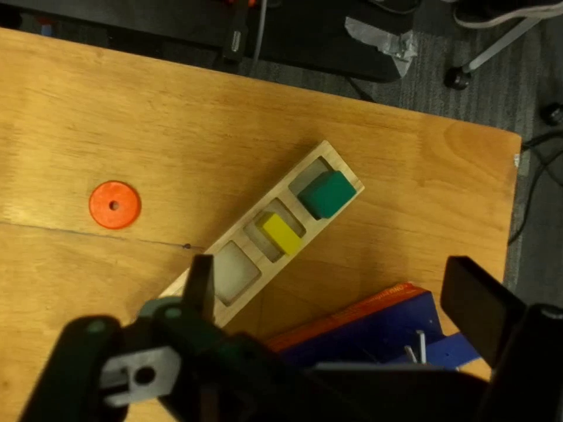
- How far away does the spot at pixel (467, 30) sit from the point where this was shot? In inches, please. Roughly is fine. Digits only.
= 56
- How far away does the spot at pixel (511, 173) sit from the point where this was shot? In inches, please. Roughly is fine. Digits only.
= 16
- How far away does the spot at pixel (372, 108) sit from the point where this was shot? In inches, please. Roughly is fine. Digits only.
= 15
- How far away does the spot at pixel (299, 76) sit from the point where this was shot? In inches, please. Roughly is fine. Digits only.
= 47
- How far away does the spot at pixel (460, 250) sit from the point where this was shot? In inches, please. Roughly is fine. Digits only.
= 16
